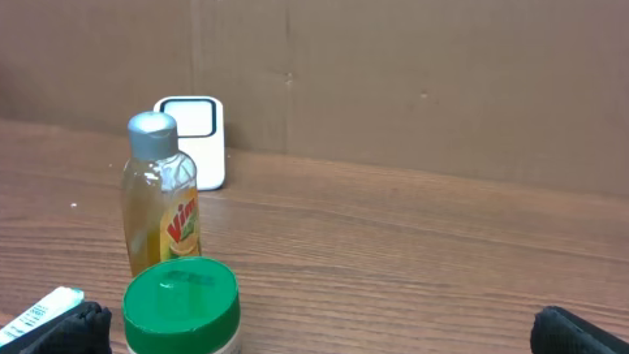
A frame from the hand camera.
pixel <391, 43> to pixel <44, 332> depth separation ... 47.3 cm.
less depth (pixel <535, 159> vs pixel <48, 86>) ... Pixel <535, 159>.
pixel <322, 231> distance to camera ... 46.7 cm.
